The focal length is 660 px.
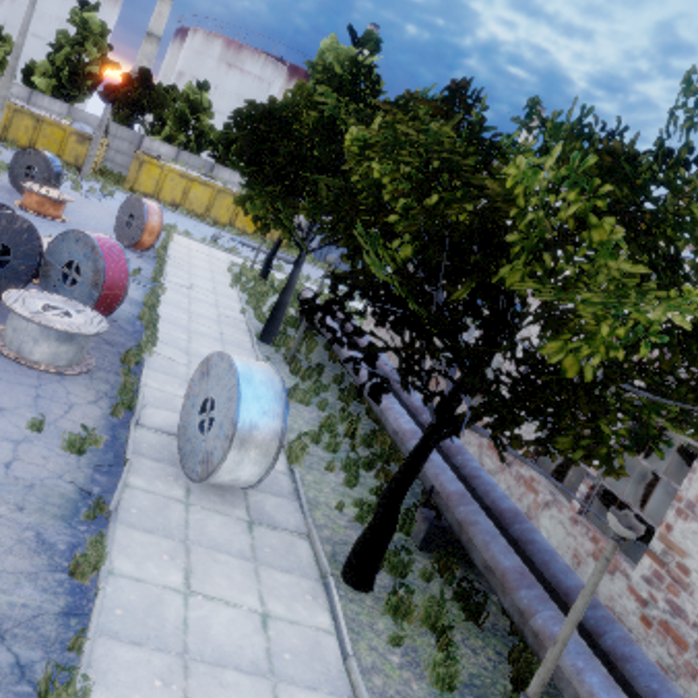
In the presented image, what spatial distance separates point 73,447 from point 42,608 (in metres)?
3.23

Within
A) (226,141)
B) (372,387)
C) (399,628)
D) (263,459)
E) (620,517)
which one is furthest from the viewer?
(226,141)

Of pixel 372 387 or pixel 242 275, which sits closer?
pixel 372 387

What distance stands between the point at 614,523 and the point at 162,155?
48.3 meters

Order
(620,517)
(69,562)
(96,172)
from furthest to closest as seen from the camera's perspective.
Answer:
(96,172) → (69,562) → (620,517)

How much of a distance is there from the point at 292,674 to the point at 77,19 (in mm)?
52313

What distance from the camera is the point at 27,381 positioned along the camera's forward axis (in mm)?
11123

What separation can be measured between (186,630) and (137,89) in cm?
5246

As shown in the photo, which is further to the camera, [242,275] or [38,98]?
[38,98]

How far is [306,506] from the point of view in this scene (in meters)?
11.2

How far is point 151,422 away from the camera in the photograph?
464 inches

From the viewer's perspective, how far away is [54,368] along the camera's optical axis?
11.9 m

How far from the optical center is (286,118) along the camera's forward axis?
16446 mm

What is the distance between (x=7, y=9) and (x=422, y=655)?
8318 centimetres

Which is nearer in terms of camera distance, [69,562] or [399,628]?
[69,562]

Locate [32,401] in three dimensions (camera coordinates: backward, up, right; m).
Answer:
(-10.53, -0.85, -5.32)

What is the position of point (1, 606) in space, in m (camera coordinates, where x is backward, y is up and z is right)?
(-6.53, -2.56, -3.53)

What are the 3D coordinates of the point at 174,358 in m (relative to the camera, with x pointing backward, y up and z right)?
(-15.42, -0.16, -4.25)

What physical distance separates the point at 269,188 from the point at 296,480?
865 cm

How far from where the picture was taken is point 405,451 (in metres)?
13.4

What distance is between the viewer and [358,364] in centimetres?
870

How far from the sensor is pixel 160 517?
9.23 m

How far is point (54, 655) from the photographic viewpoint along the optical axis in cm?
633
